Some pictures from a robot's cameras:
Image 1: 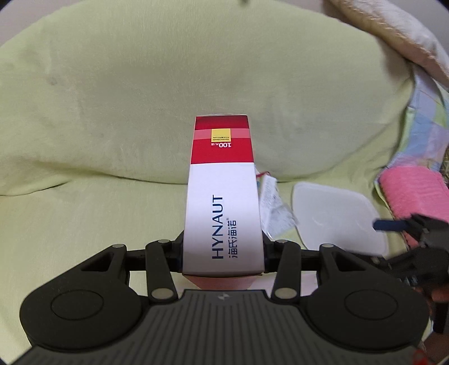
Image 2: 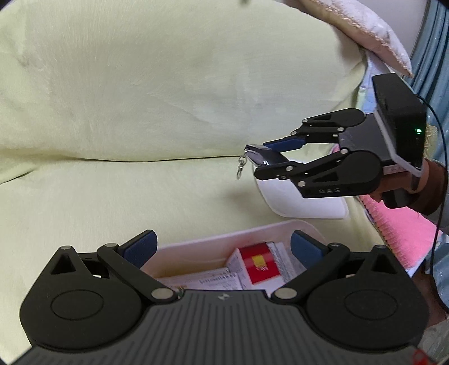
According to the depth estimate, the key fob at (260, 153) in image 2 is 0.26m from the camera.
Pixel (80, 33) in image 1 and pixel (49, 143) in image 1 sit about 0.27m from each other.
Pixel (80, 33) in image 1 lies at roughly 0.25m from the camera.
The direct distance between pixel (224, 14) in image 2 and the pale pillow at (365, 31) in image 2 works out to 0.36m.
